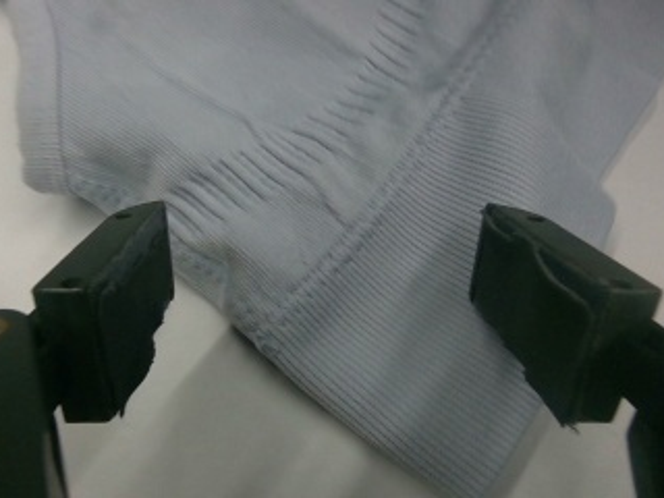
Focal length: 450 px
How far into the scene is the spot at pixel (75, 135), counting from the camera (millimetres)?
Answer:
117 mm
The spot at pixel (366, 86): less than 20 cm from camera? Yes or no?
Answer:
Yes
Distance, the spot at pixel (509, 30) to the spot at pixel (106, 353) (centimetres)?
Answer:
13.7 cm
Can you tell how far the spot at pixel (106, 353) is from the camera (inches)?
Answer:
2.7 in
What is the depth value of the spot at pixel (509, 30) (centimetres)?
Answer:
13.6 cm
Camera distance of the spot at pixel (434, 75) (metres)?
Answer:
0.133 m
